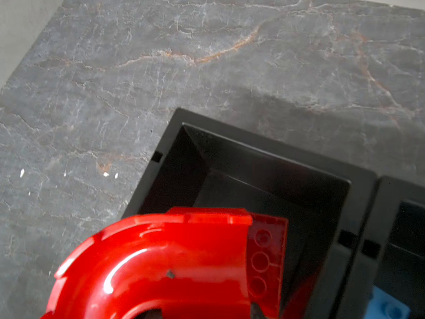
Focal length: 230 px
### Check whether the end effector's approach axis comes within 0.05 m of the red arch near (162, 260). Return JSON.
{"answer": true}

### Along the viewing direction, how far away is the red arch near (162, 260)? I need it in meters. A rough figure will do. Return JSON.
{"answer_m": 0.09}

